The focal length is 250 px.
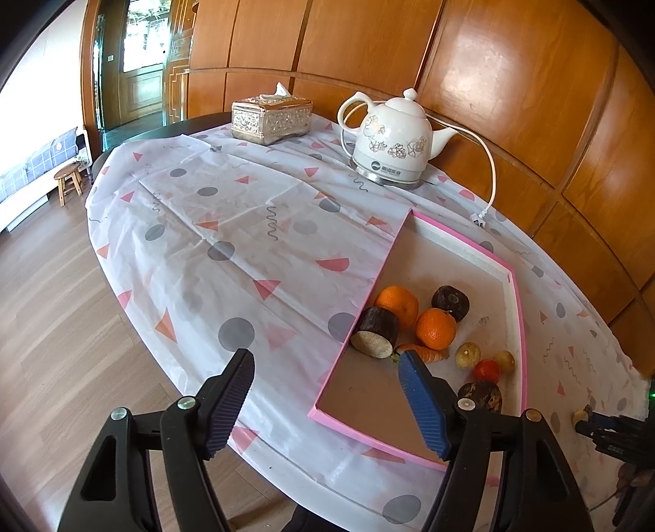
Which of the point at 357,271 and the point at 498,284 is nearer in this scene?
the point at 357,271

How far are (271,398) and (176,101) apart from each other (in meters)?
2.515

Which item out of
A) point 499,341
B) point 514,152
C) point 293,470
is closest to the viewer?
point 293,470

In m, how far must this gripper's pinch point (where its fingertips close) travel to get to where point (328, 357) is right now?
0.073

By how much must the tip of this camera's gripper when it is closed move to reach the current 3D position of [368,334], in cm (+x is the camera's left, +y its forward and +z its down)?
(-3.2, 5.2, 0.2)

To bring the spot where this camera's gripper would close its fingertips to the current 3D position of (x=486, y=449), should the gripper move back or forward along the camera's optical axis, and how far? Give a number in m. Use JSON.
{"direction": "back", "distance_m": 0.083}

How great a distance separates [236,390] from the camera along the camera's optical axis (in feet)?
0.284

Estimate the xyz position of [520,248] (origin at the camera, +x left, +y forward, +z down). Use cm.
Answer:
(-41.2, 41.1, -7.7)

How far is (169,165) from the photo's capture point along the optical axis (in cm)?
36.8

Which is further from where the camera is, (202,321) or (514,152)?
(514,152)

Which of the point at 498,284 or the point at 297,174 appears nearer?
the point at 498,284

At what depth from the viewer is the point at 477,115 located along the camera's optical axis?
0.368 meters

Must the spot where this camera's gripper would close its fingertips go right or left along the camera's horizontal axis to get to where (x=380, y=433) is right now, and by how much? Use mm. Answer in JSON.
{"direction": "right", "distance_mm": 42}

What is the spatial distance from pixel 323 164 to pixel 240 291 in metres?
0.317

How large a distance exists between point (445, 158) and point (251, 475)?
0.904 metres

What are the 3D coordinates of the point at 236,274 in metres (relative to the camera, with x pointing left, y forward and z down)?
(0.087, 0.234, -0.010)

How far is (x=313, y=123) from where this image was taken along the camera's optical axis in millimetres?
586

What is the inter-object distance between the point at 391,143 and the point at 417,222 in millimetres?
166

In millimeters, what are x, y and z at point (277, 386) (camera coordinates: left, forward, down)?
(37, 177, 77)

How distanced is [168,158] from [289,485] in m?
0.554

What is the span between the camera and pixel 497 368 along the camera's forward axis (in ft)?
0.624

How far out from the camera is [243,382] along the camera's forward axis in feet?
0.310

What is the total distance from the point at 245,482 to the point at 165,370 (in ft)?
1.682

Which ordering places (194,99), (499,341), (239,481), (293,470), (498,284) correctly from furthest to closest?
(194,99) > (239,481) > (498,284) > (499,341) > (293,470)

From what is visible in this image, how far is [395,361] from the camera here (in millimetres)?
191

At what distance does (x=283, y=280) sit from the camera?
24.3 centimetres

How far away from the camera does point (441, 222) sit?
0.356 meters
